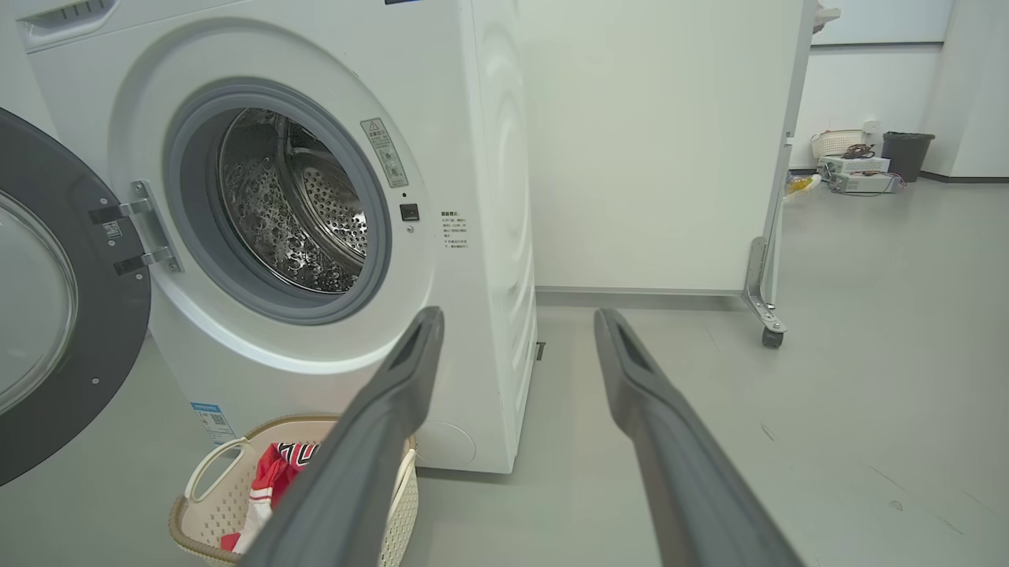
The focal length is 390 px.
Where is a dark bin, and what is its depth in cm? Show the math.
Pixel: (906, 150)
Edge pixels: (882, 154), (924, 158)
Apparent size = √((924 - 882)² + (158 - 154)²) = 42 px
True size ≈ 21.7 cm
Depth = focal length × true size / apparent size = 390 × 21.7 / 42 = 201.5 cm
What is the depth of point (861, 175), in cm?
206.1
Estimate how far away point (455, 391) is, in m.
0.525
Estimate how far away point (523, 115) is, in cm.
68.9
